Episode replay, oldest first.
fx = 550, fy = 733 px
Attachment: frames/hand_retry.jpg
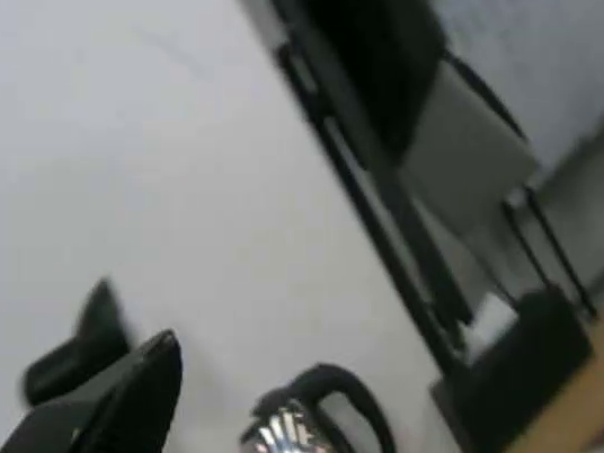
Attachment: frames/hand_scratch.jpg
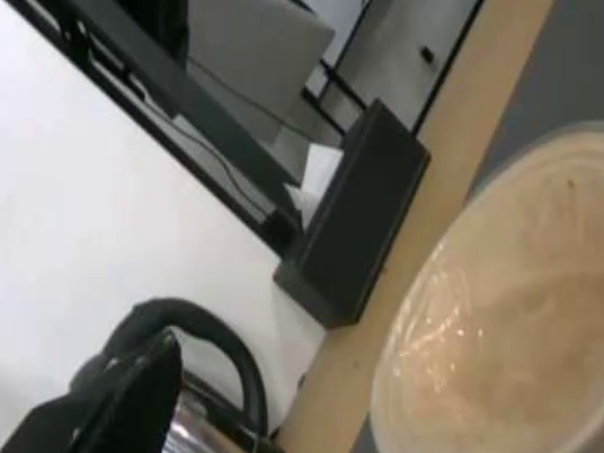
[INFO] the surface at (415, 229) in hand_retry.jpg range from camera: 96.5 centimetres.
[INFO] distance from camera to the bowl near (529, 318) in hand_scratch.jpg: 28.5 centimetres.
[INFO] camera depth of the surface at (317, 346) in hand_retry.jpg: 83.4 centimetres.
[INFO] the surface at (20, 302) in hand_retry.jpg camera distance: 87.4 centimetres.
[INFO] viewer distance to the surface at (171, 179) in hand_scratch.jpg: 72.5 centimetres.
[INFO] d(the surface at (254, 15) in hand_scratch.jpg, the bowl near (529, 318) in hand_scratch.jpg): 153.4 centimetres.
